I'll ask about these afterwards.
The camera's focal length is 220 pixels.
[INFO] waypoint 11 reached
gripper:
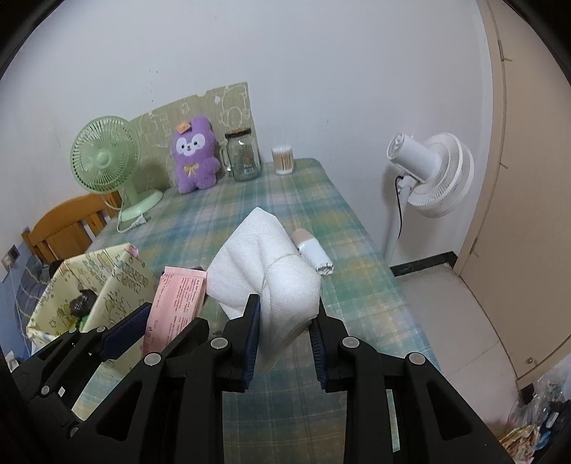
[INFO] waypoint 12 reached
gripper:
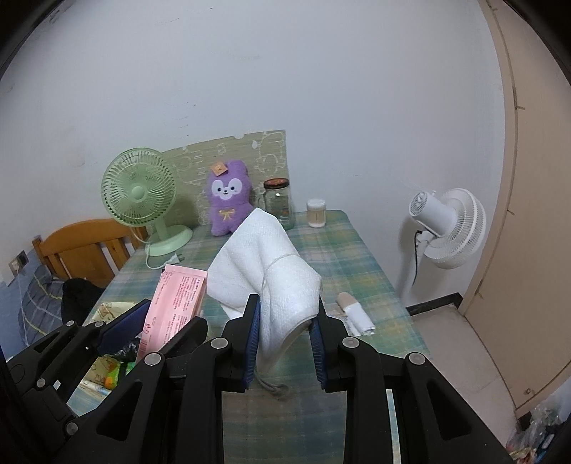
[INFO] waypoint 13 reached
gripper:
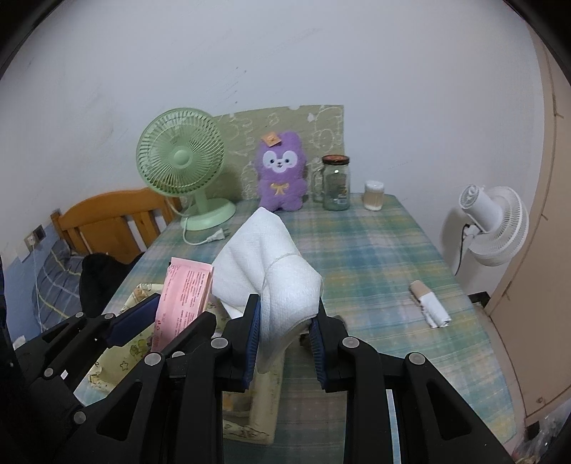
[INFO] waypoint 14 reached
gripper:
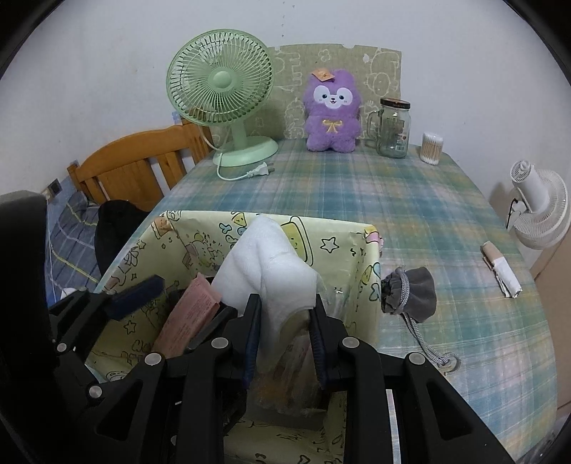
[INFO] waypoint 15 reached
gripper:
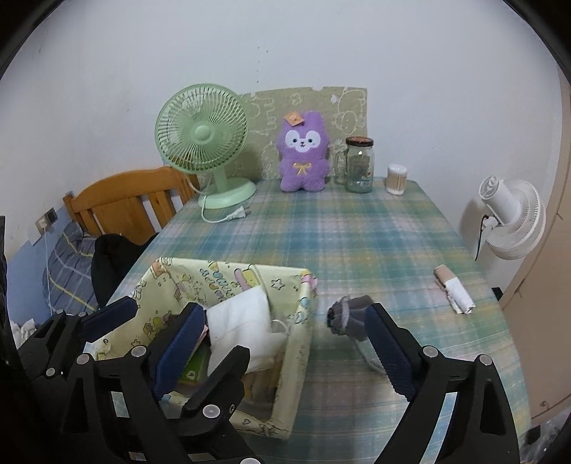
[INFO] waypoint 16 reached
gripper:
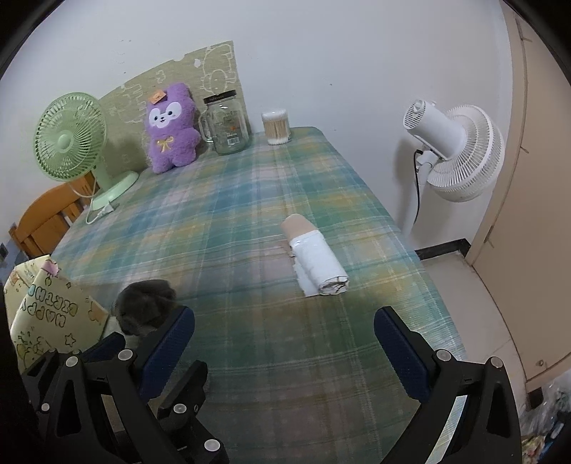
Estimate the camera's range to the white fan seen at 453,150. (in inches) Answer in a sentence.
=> Looking through the camera, the white fan seen at 453,150 is about 14.7 inches away.
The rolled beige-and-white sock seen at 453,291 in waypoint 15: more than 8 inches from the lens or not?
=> Yes.
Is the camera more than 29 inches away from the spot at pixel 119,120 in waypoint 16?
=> No.
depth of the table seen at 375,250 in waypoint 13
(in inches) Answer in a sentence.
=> The camera is separated from the table seen at 375,250 in waypoint 13 by 16.5 inches.
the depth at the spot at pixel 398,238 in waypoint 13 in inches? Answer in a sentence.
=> The spot at pixel 398,238 in waypoint 13 lies at roughly 17.4 inches from the camera.
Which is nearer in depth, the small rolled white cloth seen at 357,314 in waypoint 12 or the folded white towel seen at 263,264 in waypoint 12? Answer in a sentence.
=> Weighing the small rolled white cloth seen at 357,314 in waypoint 12 against the folded white towel seen at 263,264 in waypoint 12 for camera distance, the nearer is the folded white towel.
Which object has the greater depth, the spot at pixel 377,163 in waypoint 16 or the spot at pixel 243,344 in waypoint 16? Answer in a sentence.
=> Of the spot at pixel 377,163 in waypoint 16 and the spot at pixel 243,344 in waypoint 16, the more remote from the camera is the spot at pixel 377,163 in waypoint 16.
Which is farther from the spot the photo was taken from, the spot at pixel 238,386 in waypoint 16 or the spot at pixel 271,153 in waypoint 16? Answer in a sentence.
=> When the spot at pixel 238,386 in waypoint 16 and the spot at pixel 271,153 in waypoint 16 are compared by camera distance, the farther is the spot at pixel 271,153 in waypoint 16.
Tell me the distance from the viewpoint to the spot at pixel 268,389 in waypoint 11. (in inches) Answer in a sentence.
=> By my estimate, the spot at pixel 268,389 in waypoint 11 is 7.0 inches from the camera.
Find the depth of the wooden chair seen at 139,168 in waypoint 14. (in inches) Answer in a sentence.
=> The camera is separated from the wooden chair seen at 139,168 in waypoint 14 by 26.9 inches.
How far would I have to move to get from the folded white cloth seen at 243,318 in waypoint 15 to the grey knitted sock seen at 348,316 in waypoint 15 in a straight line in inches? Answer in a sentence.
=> Going straight from the folded white cloth seen at 243,318 in waypoint 15 to the grey knitted sock seen at 348,316 in waypoint 15 covers 4.6 inches.
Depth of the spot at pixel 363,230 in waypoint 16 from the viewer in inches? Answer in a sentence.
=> The spot at pixel 363,230 in waypoint 16 lies at roughly 8.3 inches from the camera.
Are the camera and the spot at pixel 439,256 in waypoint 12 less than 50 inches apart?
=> Yes.
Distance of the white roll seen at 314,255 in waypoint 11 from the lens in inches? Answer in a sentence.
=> Looking through the camera, the white roll seen at 314,255 in waypoint 11 is about 11.3 inches away.
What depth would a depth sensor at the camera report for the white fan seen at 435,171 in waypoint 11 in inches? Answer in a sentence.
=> The camera sees the white fan seen at 435,171 in waypoint 11 at a depth of 19.6 inches.
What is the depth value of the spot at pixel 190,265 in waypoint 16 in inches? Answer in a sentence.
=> By my estimate, the spot at pixel 190,265 in waypoint 16 is 8.4 inches from the camera.
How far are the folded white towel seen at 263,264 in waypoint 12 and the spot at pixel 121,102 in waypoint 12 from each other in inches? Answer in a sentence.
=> Taking depth into account, the folded white towel seen at 263,264 in waypoint 12 and the spot at pixel 121,102 in waypoint 12 are 32.0 inches apart.
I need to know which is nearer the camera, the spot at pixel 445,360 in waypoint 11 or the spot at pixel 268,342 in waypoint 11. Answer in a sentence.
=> The nearer to the camera, of the spot at pixel 445,360 in waypoint 11 and the spot at pixel 268,342 in waypoint 11, is the spot at pixel 268,342 in waypoint 11.
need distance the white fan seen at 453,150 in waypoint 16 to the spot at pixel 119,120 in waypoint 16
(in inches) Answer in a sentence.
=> The 3D distance between the white fan seen at 453,150 in waypoint 16 and the spot at pixel 119,120 in waypoint 16 comes to 34.8 inches.
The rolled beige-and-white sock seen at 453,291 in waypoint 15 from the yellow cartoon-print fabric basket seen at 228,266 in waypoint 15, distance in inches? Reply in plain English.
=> Straight-line distance, the rolled beige-and-white sock seen at 453,291 in waypoint 15 to the yellow cartoon-print fabric basket seen at 228,266 in waypoint 15: 12.4 inches.
